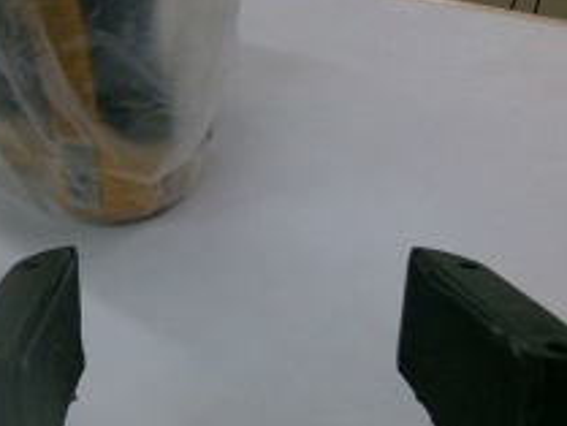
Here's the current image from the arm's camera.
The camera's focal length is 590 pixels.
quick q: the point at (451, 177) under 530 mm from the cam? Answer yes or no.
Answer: Yes
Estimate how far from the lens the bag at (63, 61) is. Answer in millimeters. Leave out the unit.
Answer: 207
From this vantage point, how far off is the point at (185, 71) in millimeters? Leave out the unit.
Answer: 228
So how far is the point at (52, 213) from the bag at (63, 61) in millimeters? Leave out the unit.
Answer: 77
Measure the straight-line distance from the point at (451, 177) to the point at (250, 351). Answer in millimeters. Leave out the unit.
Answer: 138
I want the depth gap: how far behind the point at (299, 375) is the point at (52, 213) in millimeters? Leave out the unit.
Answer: 61
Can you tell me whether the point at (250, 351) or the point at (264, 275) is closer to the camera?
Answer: point at (250, 351)
